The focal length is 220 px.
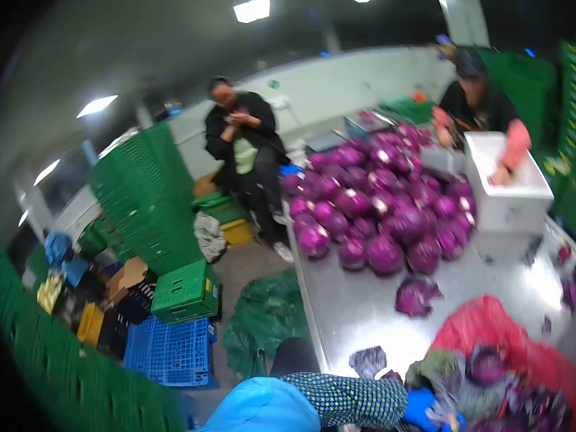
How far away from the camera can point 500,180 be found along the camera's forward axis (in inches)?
21.72

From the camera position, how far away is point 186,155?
5.14 m

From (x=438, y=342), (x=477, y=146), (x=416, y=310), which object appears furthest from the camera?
(x=477, y=146)

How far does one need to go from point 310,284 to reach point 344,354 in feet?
0.94

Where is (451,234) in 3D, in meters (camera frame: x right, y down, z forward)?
(0.534, 0.063, 0.579)

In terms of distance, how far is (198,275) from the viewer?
170.8 cm

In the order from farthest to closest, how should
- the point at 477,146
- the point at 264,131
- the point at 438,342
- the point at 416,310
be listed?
the point at 264,131, the point at 477,146, the point at 416,310, the point at 438,342

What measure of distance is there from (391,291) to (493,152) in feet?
2.57

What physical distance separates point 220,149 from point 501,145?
178.6 cm

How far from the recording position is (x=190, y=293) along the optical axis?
153.6 centimetres

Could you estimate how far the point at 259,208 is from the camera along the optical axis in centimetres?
188.1

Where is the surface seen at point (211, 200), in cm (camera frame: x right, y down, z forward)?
(-78.4, -15.7, 216.4)

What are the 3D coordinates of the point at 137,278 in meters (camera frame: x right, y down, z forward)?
(-1.426, 0.569, 1.647)

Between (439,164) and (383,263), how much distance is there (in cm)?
51.6

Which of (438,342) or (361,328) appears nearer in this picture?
(438,342)

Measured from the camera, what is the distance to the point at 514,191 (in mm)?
486

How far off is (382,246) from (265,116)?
50.75 inches

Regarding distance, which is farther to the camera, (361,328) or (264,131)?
(264,131)

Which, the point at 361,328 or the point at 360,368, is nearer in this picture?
the point at 360,368

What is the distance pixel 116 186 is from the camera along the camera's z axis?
1281mm

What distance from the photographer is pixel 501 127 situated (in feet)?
2.12

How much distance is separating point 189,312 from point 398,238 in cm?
165.2

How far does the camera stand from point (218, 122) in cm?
141.5
